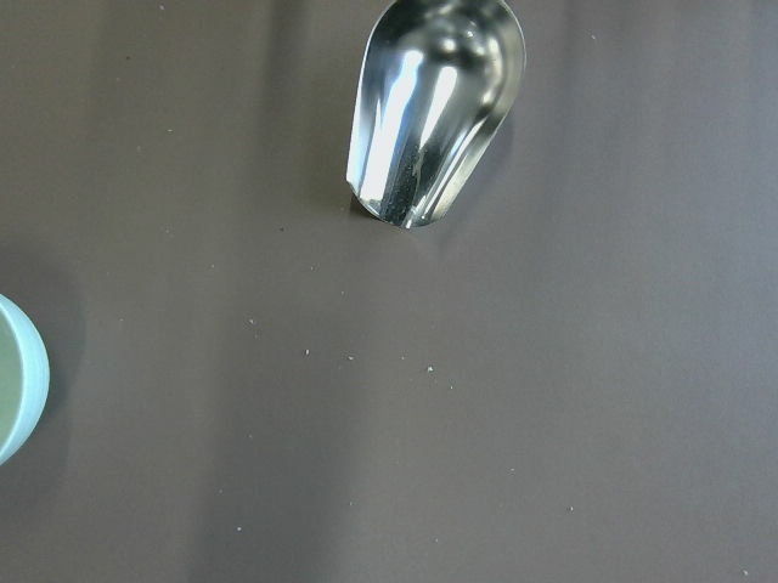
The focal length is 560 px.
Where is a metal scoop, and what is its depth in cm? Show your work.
Location: (444, 60)
Edge pixels: (358, 96), (500, 122)
Size in pixels = √((500 - 358)² + (122 - 96)²) = 144 px
Actual size ≈ 8.9 cm
Depth = focal length · actual size / size in pixels = 560 · 8.9 / 144 = 34.6 cm
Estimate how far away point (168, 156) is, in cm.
38.7
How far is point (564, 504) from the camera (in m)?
0.35
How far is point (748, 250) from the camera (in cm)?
35.3
